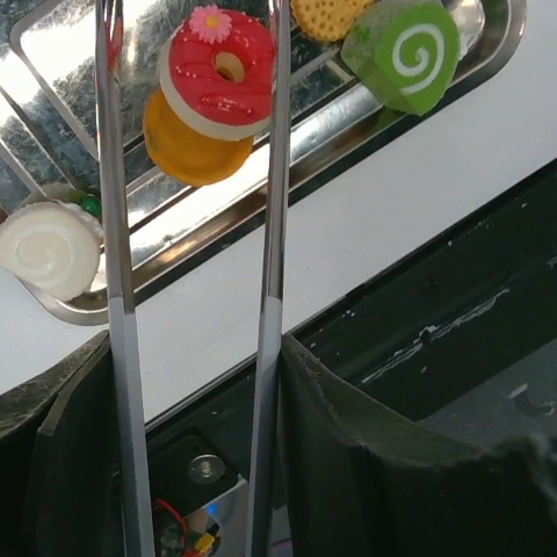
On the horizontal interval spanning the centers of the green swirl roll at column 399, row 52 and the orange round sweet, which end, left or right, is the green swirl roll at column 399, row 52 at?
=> Right
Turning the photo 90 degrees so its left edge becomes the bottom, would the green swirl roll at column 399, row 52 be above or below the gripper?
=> Above
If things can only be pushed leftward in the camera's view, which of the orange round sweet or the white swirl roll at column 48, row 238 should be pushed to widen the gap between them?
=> The white swirl roll
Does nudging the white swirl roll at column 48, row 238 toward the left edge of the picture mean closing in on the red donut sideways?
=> No
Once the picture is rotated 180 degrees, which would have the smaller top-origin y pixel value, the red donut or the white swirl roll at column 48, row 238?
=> The white swirl roll
